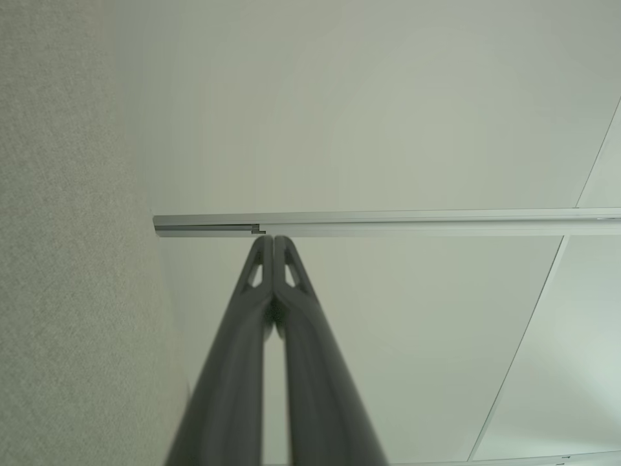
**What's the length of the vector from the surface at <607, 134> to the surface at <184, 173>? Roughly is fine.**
Around 93cm.

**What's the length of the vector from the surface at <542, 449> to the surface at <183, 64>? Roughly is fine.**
Around 165cm.

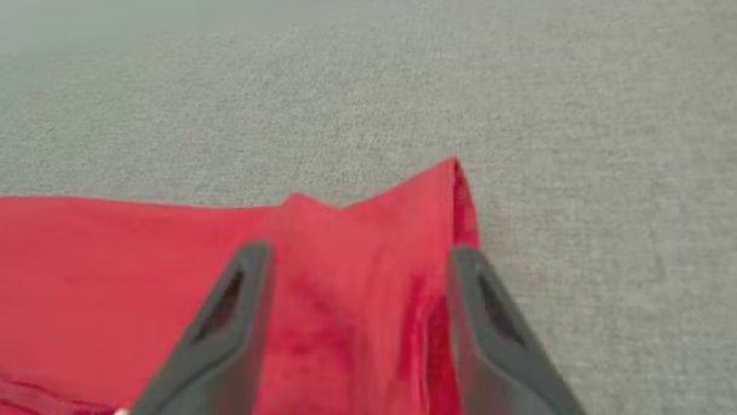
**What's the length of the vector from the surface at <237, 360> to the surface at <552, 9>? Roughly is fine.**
Around 25cm.

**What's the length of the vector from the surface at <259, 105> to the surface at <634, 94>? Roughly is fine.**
Around 15cm.

